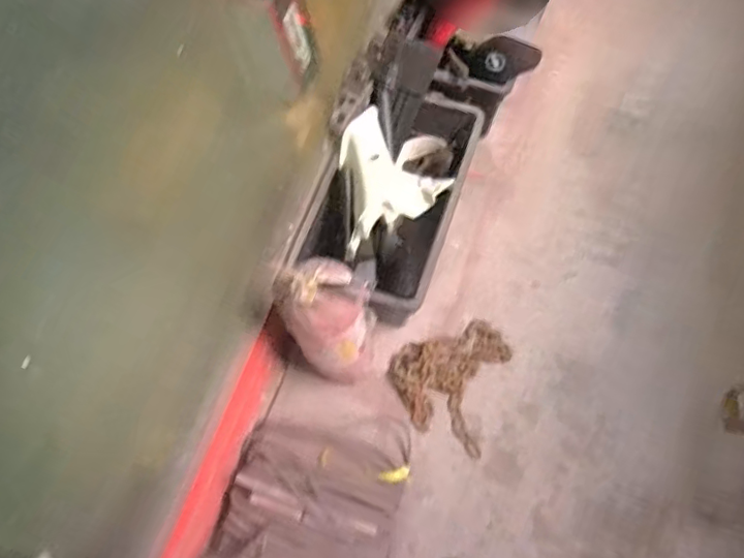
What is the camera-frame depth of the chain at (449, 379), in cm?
137.0
